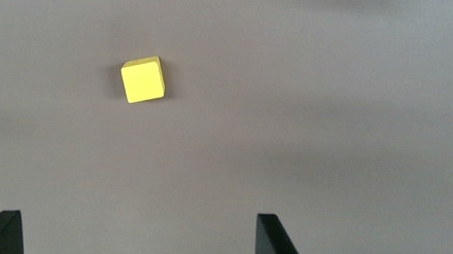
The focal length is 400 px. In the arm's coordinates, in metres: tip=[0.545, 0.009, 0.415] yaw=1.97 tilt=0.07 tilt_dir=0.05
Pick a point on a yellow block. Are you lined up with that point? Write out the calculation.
Yellow block: pixel (140, 74)
Going straight down, the gripper lands at: (165, 67)
Error right in the image ≈ -0.032 m
Error up in the image ≈ -0.002 m
Image right, in the arm's axes = (cos(yaw), sin(yaw)) = (cos(1.97), sin(1.97)) = (-0.389, 0.921)
Image up, in the arm's axes = (-sin(yaw), cos(yaw)) = (-0.921, -0.389)
Move = error right × image right + error up × image up = -0.032 × (-0.389, 0.921) + (-0.002) × (-0.921, -0.389) = (0.014, -0.029) m
Target = tip + move = (0.545, 0.009) + (0.014, -0.029) = (0.559, -0.020) m
Distance to move = √(0.014² + (-0.029)²) = 0.032 m
Lined up (within 0.02 m)? 0.032 ≥ 0.02, so no
